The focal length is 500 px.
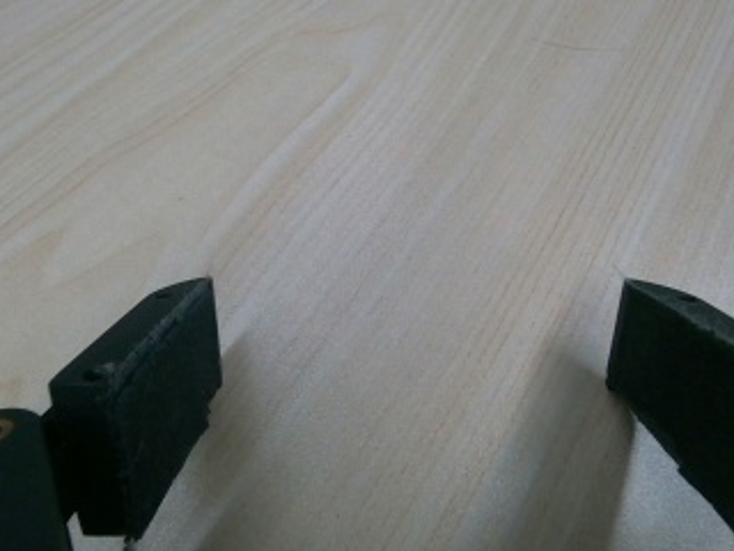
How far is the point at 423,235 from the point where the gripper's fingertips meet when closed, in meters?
0.019

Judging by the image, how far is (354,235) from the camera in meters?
0.120

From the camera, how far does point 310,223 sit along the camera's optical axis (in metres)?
0.121

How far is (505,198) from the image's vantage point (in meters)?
0.125

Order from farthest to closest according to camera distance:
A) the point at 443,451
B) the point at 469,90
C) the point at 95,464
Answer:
the point at 469,90 > the point at 443,451 > the point at 95,464

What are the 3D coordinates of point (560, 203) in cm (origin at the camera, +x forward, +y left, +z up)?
(12.4, -4.8, 1.8)

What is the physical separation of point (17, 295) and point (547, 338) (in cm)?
11.9

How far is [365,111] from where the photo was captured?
13.8 centimetres

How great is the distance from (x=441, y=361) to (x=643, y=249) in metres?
0.057

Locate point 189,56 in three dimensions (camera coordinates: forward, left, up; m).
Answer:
(0.150, 0.053, 0.066)

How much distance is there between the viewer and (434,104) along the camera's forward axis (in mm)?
140

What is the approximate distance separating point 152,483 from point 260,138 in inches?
3.64

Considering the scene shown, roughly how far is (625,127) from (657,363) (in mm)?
83

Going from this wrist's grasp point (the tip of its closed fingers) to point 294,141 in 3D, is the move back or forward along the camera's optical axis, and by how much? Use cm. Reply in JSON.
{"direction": "forward", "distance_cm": 2.0}

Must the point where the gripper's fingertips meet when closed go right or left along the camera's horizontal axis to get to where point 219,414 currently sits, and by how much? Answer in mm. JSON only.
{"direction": "left", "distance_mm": 41}

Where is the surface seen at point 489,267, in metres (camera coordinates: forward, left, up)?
(0.116, -0.029, 0.002)

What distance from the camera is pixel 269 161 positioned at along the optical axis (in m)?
0.130

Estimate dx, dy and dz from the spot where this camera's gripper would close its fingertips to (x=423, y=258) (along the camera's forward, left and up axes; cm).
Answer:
(0.4, -0.2, 1.2)

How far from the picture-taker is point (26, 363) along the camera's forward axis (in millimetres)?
106

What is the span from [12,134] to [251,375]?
9.9 centimetres

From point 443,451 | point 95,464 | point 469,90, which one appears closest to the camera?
point 95,464

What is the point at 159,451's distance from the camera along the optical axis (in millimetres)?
70

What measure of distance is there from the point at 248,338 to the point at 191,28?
10.7 cm

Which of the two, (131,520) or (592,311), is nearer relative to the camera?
(131,520)

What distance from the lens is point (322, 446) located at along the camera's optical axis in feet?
0.321

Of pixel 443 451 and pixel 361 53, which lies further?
pixel 361 53

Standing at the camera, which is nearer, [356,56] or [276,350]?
[276,350]
